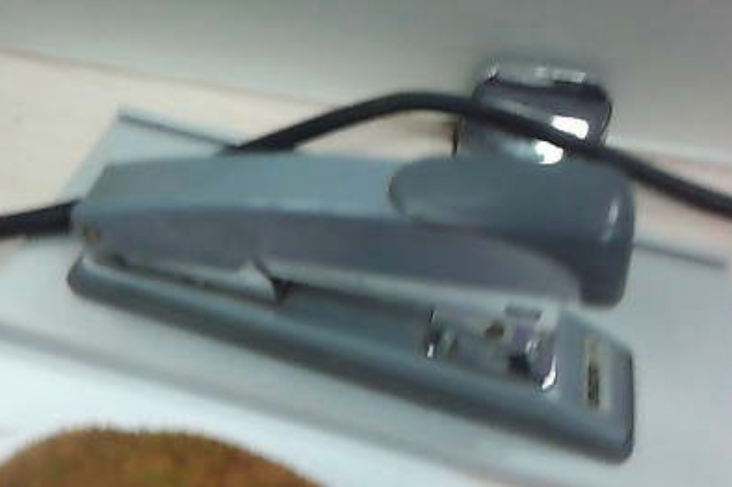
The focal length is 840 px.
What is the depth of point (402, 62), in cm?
26.5
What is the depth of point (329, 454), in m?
0.18
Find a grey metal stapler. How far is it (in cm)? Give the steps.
Location: (424, 279)
Endpoints: (110, 165), (571, 302)
Size in pixels = sqrt((571 - 110)^2 + (302 - 165)^2) = 481 px
True size ≈ 10.8 cm
Distance = focal length * true size / size in pixels = 840 * 10.8 / 481 = 18.9 cm
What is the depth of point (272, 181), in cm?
18.2
